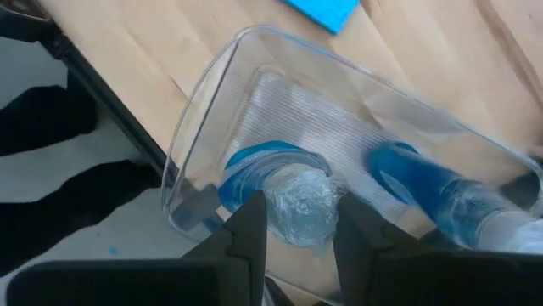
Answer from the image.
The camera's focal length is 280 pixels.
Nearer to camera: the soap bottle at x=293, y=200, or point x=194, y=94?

the soap bottle at x=293, y=200

